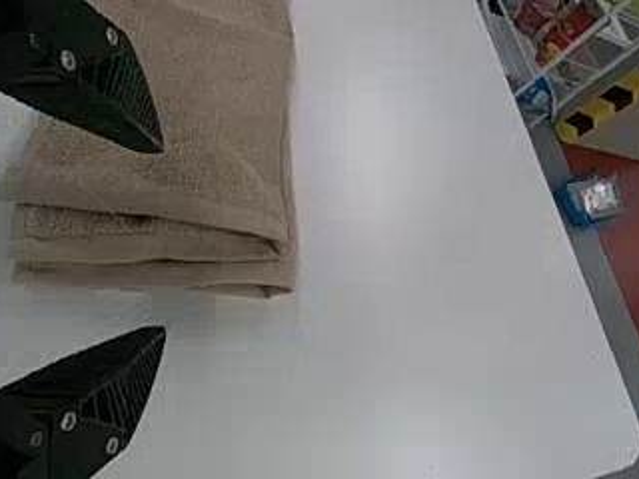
Between the point at column 284, row 266 and the point at column 610, row 204, the lens is nearest to the point at column 284, row 266.
From the lens, the point at column 50, row 334 is about 0.232 metres away.
The point at column 408, row 392 has a depth from the camera of 0.312 metres.
From the lens, the point at column 508, row 384 is about 0.355 metres away.
The depth of the point at column 316, row 282 is 0.316 metres.
